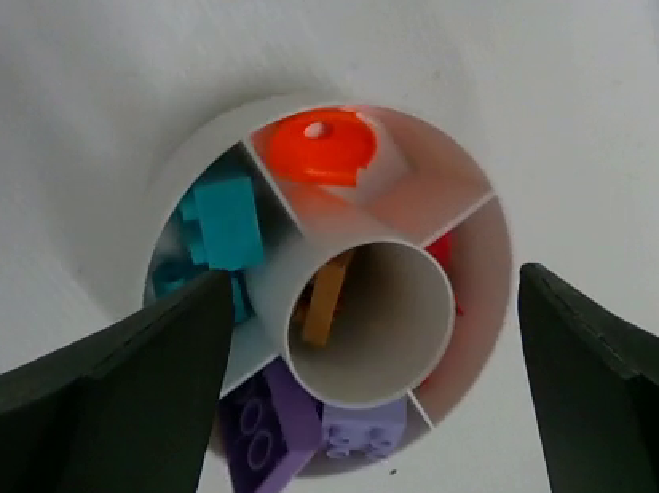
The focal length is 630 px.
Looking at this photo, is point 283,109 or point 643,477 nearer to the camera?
point 643,477

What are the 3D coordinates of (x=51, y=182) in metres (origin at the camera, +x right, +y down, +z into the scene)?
(-0.120, -0.028, 0.286)

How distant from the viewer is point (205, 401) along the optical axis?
0.133 metres

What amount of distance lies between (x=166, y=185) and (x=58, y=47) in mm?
81

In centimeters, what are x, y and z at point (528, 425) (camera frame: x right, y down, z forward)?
(13.3, 11.9, 41.7)

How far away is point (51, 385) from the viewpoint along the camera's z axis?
8.6 cm

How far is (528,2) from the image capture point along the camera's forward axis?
33.4 centimetres

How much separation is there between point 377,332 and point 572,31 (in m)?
0.222

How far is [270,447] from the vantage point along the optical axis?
0.738 ft

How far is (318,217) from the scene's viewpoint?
231mm

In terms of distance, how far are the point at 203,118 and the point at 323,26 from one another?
0.073 metres

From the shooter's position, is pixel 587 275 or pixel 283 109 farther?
pixel 587 275

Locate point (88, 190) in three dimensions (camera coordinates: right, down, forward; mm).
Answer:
(-106, -25, 291)

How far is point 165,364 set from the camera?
0.366 ft

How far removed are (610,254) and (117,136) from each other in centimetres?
30.6

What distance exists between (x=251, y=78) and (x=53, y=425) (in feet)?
0.796

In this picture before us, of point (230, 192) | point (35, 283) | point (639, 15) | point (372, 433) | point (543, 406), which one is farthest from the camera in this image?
point (639, 15)

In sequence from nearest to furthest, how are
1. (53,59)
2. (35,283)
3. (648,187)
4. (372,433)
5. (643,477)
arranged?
(643,477) → (372,433) → (53,59) → (35,283) → (648,187)

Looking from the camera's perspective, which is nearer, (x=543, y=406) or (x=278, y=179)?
(x=543, y=406)

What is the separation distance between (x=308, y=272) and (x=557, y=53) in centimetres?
23.1

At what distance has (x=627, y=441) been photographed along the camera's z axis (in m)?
0.077

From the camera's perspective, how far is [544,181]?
369 mm

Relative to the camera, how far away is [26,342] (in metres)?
0.301
